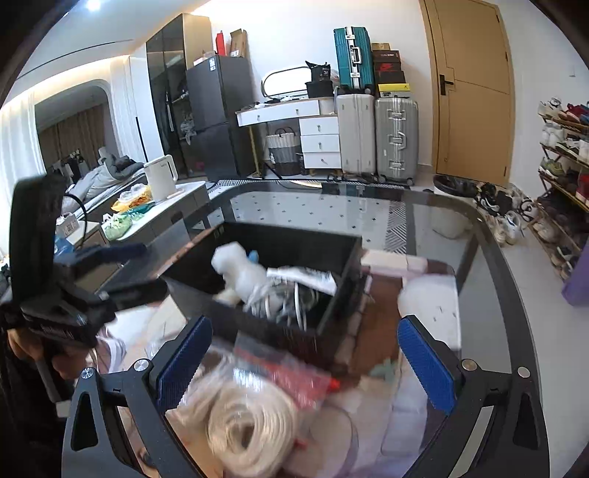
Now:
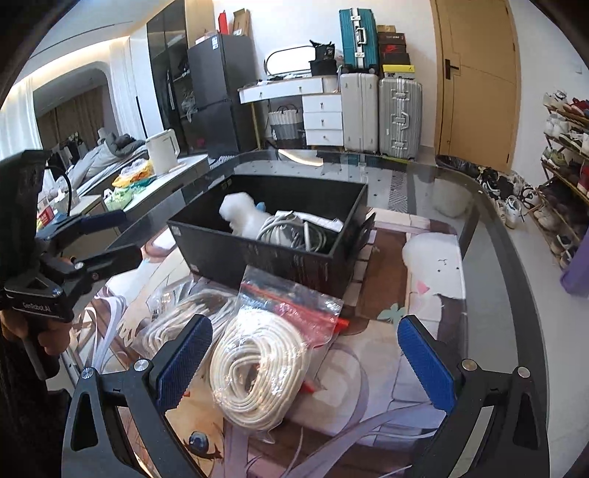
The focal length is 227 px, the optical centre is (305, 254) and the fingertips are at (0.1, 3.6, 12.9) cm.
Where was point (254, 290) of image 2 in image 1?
[247, 355]
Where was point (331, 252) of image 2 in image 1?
[321, 326]
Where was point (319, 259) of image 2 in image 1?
[307, 337]
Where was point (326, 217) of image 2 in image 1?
[320, 268]
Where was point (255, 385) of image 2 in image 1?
[250, 444]
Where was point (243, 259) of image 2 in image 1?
[236, 322]
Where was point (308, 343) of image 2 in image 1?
[299, 409]
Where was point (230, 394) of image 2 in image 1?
[228, 449]
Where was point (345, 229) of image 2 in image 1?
[337, 295]
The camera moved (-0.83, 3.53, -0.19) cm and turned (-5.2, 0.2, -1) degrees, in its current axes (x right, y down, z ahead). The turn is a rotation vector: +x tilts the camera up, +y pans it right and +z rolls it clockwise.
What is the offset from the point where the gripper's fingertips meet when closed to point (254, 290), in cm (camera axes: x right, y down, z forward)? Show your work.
Match in image 1: (247, 355)
Lens distortion: too large to triangulate
Estimated depth ≈ 15.8 cm
Right of the camera ≈ -3.7 cm
Down from the camera ≈ 2.5 cm
From the fingertips = (right, down, depth) - fingertips = (-3.7, 2.5, 15.8) - (0.1, 3.6, 12.9) = (-3.8, -1.1, 2.9) cm
If I closed now, would that point be between the fingertips? no
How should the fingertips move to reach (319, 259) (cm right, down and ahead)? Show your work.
Match in image 1: (307, 337)
Lens distortion: small
Without the rotation = (307, 337) rotated by (5.2, -0.2, 1) degrees = (305, 314)
Disparity in y = 314 - 259 = 55 px
Pixels from centre = 314 - 254 = 60 px
Depth = (focal length × move down - pixels from centre × move ahead) / disparity = (227 × 3.53 - 60 × (-0.19)) / 55 = (801.31 - (-11.4)) / 55 = 812.71 / 55 = 14.8 cm
Right of the camera = (x - centre x) × depth / focal length = (319 - 305) × 14.8 / 227 = 0.9 cm
Down from the camera = (y - centre y) × depth / focal length = (259 - 254) × 14.8 / 227 = 0.3 cm
From the fingertips = (right, down, depth) - fingertips = (0.9, 0.3, 14.8) - (0.1, 3.6, 12.9) = (0.8, -3.3, 1.9) cm
If I closed now, would that point be between the fingertips? no
